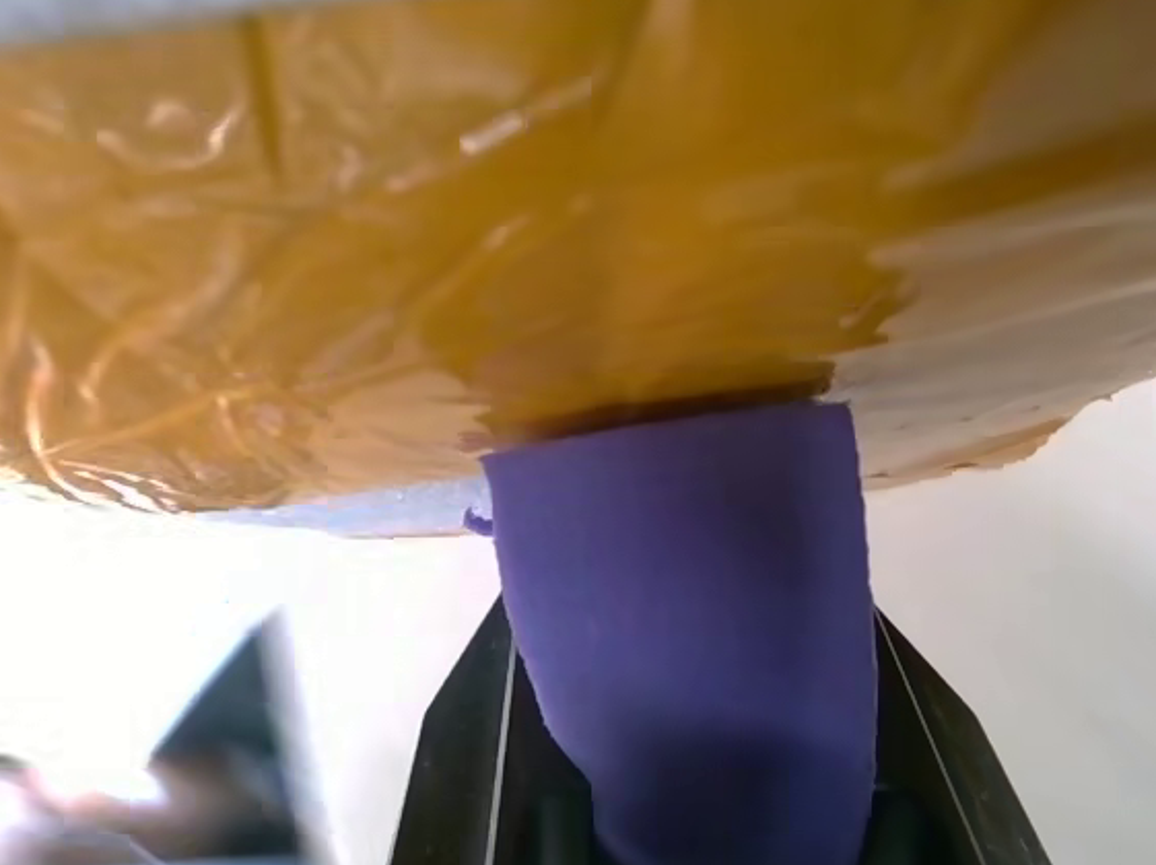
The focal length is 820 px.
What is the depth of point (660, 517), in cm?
5.7
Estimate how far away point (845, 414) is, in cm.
6.0
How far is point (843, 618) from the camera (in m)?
0.059
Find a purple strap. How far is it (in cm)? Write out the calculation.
Position in the image: (685, 555)
Endpoints: (545, 718), (874, 673)
Size in pixels = √((874 - 545)² + (718 - 673)²) = 332 px
Real size ≈ 2.5 cm
Distance = focal length · real size / size in pixels = 820 · 2.5 / 332 = 6.2 cm
